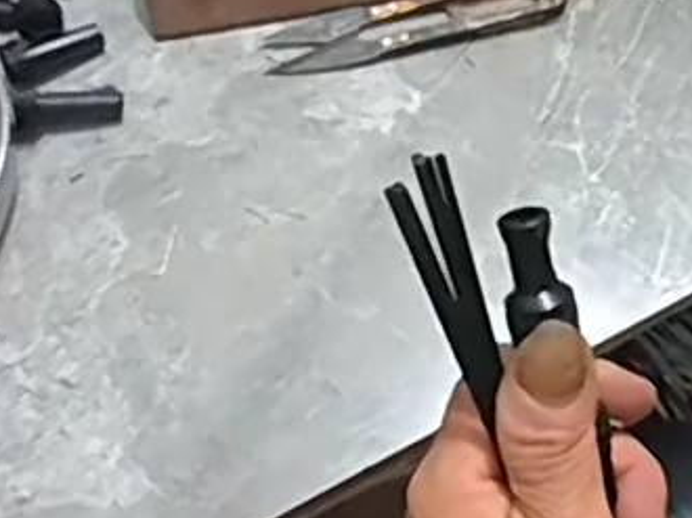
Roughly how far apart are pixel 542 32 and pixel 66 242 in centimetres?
19.5

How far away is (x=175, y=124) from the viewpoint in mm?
440

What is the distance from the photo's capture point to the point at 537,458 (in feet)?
0.916

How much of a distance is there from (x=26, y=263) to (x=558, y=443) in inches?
8.49

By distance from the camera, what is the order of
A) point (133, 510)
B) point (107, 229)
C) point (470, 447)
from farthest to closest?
point (107, 229) > point (133, 510) > point (470, 447)

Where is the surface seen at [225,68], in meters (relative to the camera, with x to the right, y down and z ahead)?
(-0.046, -0.073, 0.453)

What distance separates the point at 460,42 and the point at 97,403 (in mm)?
190

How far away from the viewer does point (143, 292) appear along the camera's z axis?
405mm

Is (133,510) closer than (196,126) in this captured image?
Yes

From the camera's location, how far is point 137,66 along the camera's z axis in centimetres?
45.6

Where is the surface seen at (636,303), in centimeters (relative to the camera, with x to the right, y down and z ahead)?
(9.9, 1.5, 39.2)

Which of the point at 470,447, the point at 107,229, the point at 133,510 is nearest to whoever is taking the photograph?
the point at 470,447

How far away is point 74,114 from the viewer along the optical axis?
17.32 inches

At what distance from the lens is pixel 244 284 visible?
0.404 meters

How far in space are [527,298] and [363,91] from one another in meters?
0.173

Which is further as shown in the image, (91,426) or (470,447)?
(91,426)

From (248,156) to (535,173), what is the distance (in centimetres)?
10.5

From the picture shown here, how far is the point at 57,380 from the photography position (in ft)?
1.283

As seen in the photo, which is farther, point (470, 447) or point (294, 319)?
point (294, 319)

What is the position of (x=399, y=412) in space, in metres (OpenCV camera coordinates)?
(0.017, 0.049, 0.375)

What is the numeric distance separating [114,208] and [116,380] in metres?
0.068

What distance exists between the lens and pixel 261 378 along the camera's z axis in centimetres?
38.8

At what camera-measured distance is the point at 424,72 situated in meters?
0.443
